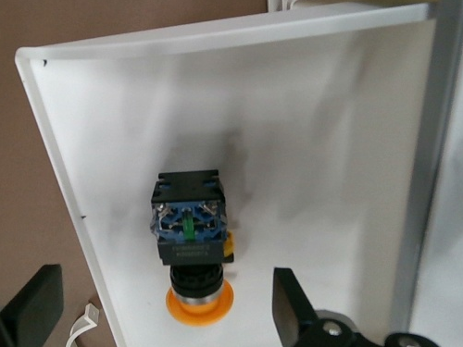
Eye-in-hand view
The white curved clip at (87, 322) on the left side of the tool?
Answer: yes
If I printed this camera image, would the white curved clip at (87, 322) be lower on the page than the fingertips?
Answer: yes
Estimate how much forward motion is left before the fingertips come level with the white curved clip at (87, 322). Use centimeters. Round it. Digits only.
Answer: 34
